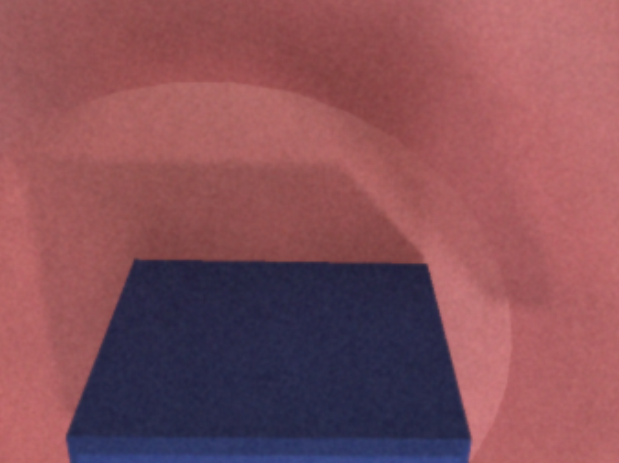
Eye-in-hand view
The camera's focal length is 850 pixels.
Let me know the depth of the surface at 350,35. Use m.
Maybe 0.113 m.

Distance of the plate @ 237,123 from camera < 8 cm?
no

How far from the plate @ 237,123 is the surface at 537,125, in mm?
Estimated: 42 mm.

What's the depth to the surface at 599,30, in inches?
The camera is 4.1 in from the surface at 599,30.

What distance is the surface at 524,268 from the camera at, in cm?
About 13.2 cm.

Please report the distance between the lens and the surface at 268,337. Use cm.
The camera is 11.2 cm from the surface at 268,337.

